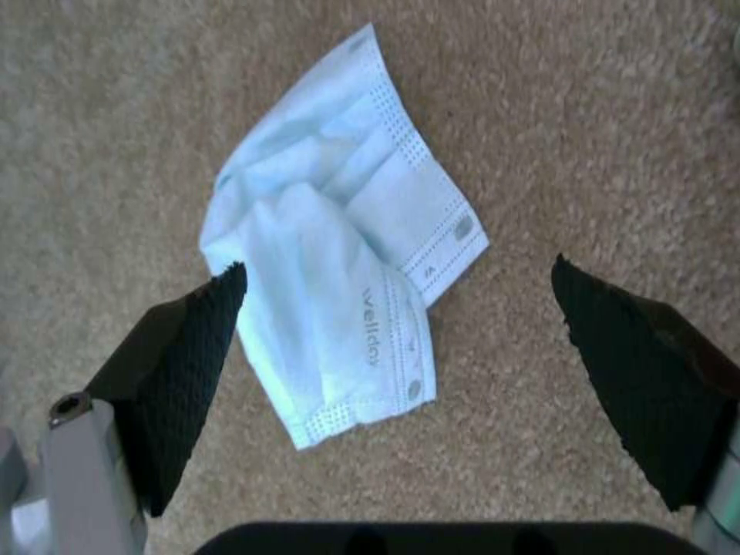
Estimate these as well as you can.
What distance separates pixel (311, 237) from the camera? Use meters. Just the number.
0.140
Which is nearer to us in this shot, pixel (474, 86) or pixel (637, 310)?
pixel (637, 310)
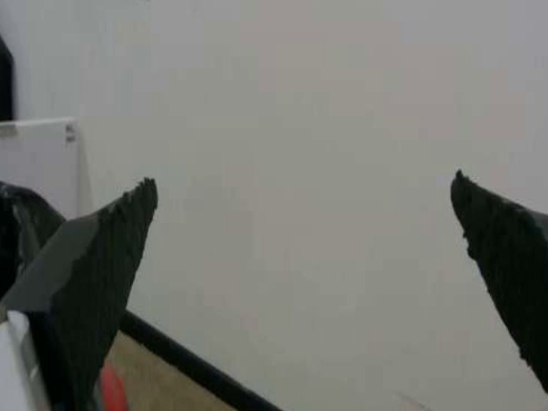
What distance separates pixel (292, 235) from the camera? Use meters. Just the number.
0.715
Which is nearer to us in this shot, pixel (381, 243) or pixel (146, 1)?
pixel (381, 243)
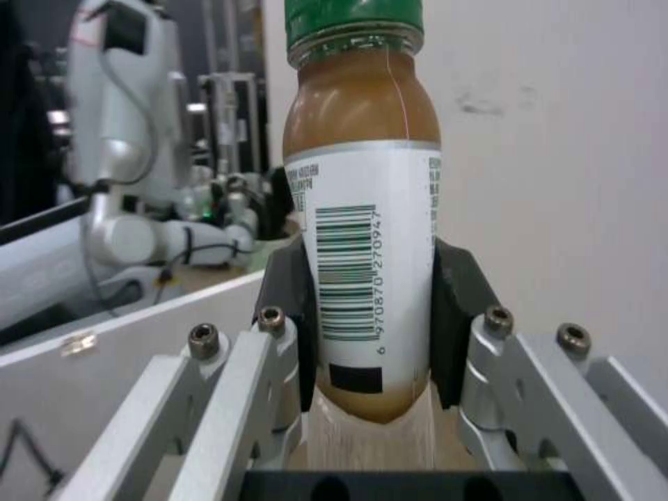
What distance separates pixel (613, 78) from the camera? Use meters. Just the number.
0.603
Which is nearer to us in this shot, pixel (482, 53) or pixel (623, 233)?
pixel (623, 233)
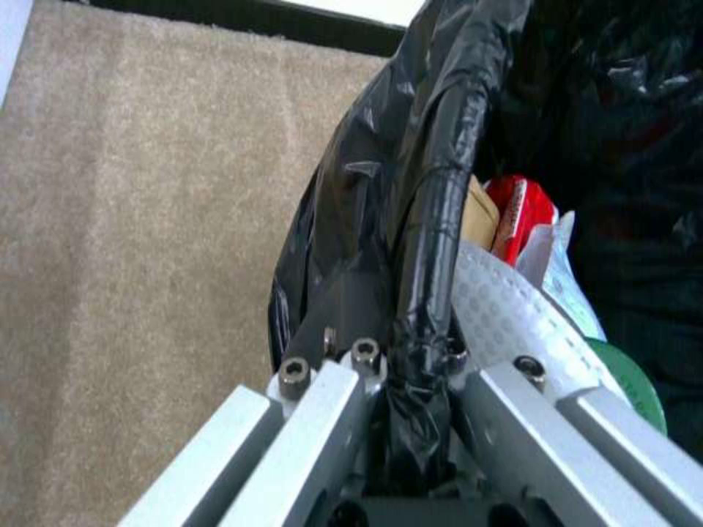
What distance separates pixel (121, 364) from the camera? Use meters. Just the number.
0.376
Which is nearer to us in this shot, pixel (198, 86) or pixel (186, 351)?
pixel (186, 351)
